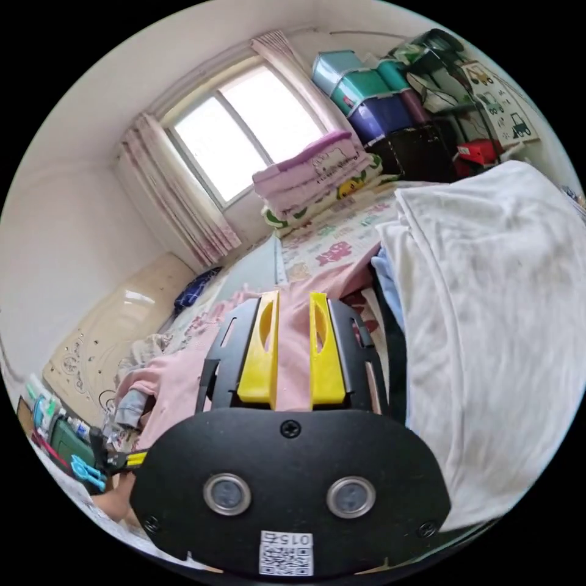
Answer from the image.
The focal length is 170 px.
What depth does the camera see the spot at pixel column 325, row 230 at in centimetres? 85.8
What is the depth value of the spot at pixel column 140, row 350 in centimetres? 88.5
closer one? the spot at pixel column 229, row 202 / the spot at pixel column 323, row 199 spot at pixel column 323, row 199
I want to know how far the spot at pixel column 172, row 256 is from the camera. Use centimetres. 191.3
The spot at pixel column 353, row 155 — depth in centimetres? 90.9
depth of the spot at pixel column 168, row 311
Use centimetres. 152.9
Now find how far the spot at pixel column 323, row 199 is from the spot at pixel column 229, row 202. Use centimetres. 118.7
